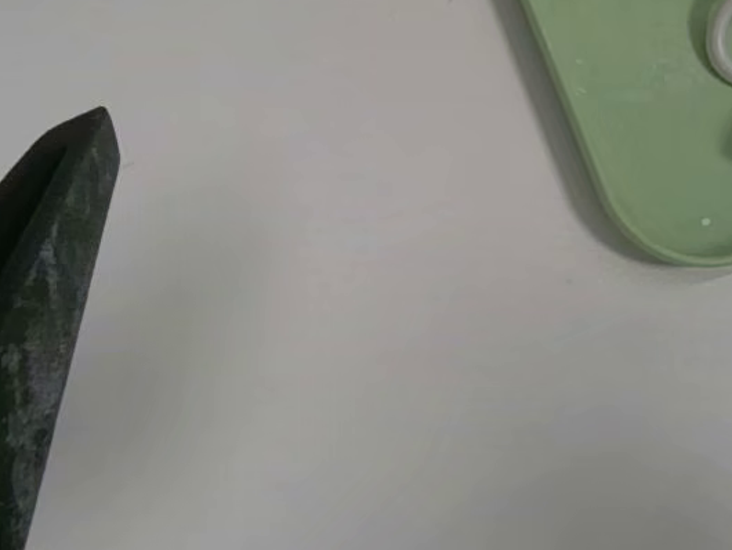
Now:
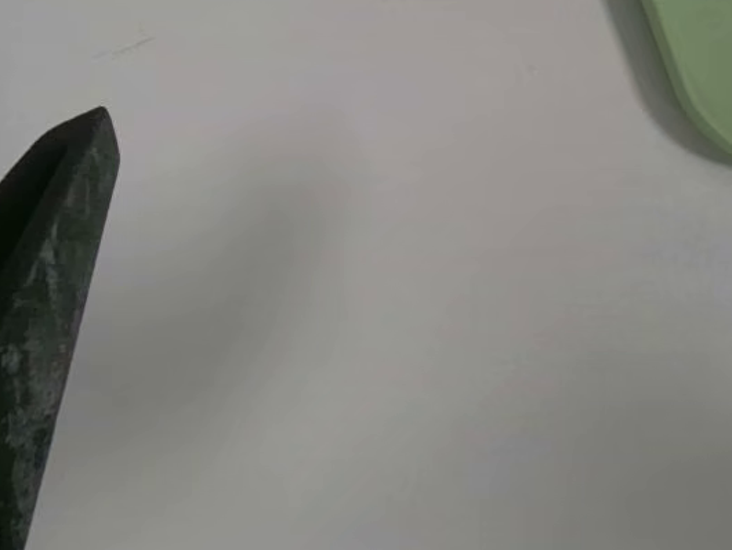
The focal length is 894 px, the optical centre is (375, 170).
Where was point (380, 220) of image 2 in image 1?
[339, 319]
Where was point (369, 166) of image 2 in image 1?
[329, 270]
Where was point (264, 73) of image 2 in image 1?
[234, 188]
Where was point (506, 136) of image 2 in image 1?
[451, 240]
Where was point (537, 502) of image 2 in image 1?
out of view
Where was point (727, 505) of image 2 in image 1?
out of view
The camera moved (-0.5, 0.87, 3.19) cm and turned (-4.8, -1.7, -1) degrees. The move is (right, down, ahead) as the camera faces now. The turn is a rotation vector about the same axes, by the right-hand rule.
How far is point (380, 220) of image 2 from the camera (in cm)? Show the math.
Match in image 1: (339, 319)
Lens distortion: small
Corrected for the turn = (339, 319) rotated by (4.8, 1.7, 1) degrees = (364, 242)
Disparity in y = 242 - 220 = 22 px
Pixels from centre = 242 - 170 = 72 px
Depth = (focal length * move down - pixels from centre * move ahead) / disparity = (894 * 0.87 - 72 * 3.19) / 22 = (777.78 - 229.68) / 22 = 548.1 / 22 = 24.9 cm
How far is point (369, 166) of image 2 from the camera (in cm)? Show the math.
Match in image 1: (329, 270)
Lens distortion: small
Corrected for the turn = (329, 270) rotated by (4.8, 1.7, 1) degrees = (355, 194)
Disparity in y = 194 - 166 = 28 px
Pixels from centre = 194 - 170 = 24 px
Depth = (focal length * move down - pixels from centre * move ahead) / disparity = (894 * 0.87 - 24 * 3.19) / 28 = (777.78 - 76.56) / 28 = 701.22 / 28 = 25.0 cm
